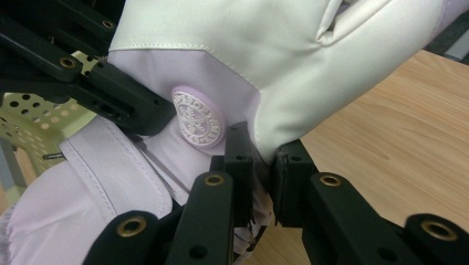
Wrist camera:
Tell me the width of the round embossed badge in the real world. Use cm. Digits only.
1.6
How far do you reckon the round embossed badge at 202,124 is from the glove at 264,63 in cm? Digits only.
3.4
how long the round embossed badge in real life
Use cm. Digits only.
2.4
